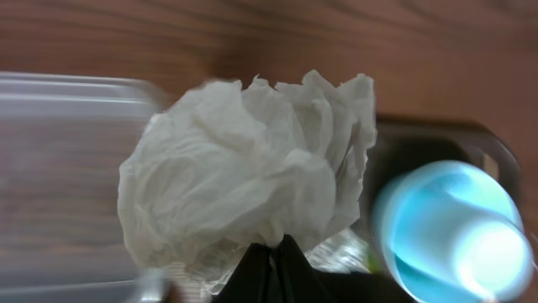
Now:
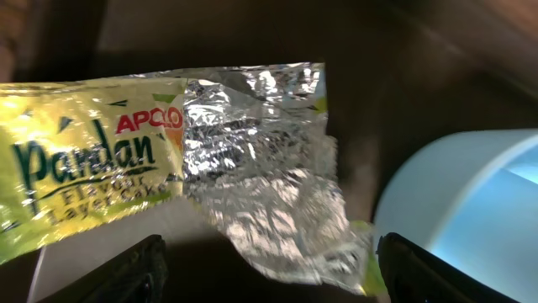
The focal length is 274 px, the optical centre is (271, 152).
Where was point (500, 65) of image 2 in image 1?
[414, 137]
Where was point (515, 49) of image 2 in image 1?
[419, 127]
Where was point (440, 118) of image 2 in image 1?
[393, 174]
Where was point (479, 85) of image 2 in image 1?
[408, 151]
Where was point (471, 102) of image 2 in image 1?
[407, 160]
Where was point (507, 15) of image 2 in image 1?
[405, 115]
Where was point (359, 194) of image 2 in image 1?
[364, 227]
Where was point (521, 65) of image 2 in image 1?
[427, 133]
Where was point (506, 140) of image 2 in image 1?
[412, 183]
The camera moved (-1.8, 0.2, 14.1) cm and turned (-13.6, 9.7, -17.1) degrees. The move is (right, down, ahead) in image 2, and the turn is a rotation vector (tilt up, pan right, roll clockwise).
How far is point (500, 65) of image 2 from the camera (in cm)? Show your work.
In image 1: (414, 137)
Lens distortion: small
With the camera's turn undone = (414, 137) rotated by (13.6, -9.7, 17.1) degrees = (370, 109)
Shift in x = 370 − 500 = -130 px
Pixels from centre = 370 − 271 = 99 px
Depth = (focal length × move right − pixels from centre × move ahead) ÷ shift = (274 × (-1.8) − 99 × 14.1) ÷ (-130) = (-493.2 − 1395.9) ÷ (-130) = -1889.1 ÷ (-130) = 14.5 cm
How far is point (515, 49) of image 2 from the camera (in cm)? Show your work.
In image 1: (419, 127)
Lens distortion: small
With the camera's turn undone = (419, 127) rotated by (13.6, -9.7, 17.1) degrees = (378, 101)
Shift in x = 378 − 515 = -137 px
Pixels from centre = 378 − 271 = 107 px
Depth = (focal length × move right − pixels from centre × move ahead) ÷ shift = (274 × (-1.8) − 107 × 14.1) ÷ (-137) = (-493.2 − 1508.7) ÷ (-137) = -2001.9 ÷ (-137) = 14.6 cm
